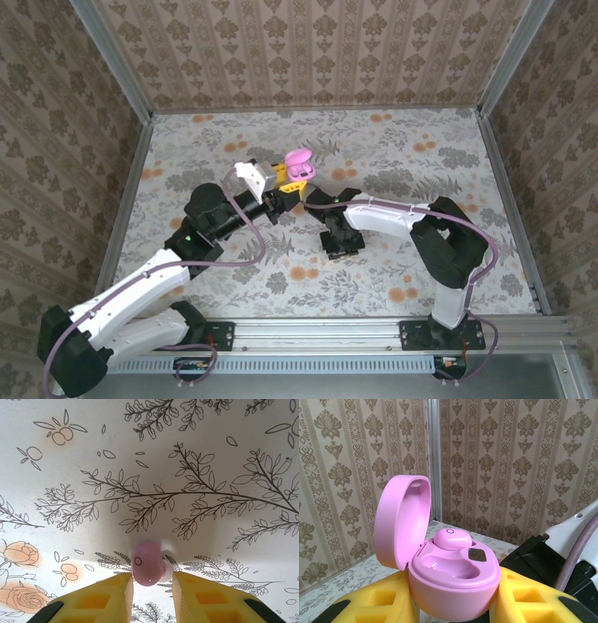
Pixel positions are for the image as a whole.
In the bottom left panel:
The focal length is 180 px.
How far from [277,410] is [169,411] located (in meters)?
0.041

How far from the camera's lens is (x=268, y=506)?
8.7 centimetres

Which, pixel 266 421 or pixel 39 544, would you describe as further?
pixel 39 544

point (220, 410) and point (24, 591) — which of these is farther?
point (24, 591)

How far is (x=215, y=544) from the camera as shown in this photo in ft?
0.319

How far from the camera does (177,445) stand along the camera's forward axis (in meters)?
0.074

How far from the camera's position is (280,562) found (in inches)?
4.09

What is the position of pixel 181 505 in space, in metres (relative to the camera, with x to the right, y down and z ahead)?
(0.015, -0.002, 0.087)

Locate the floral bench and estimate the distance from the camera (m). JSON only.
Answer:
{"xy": [210, 455], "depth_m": 0.076}

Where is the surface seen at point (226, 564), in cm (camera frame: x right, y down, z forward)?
(4.4, 3.1, 10.4)

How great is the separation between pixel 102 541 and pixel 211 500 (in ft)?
0.192

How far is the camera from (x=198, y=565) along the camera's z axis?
104mm

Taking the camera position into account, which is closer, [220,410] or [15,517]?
[220,410]

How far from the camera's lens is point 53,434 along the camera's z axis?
2.81 inches

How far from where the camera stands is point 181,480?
0.081 m

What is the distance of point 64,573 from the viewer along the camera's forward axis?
10.6cm

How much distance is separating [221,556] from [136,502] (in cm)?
5.7

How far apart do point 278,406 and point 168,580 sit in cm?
9.8
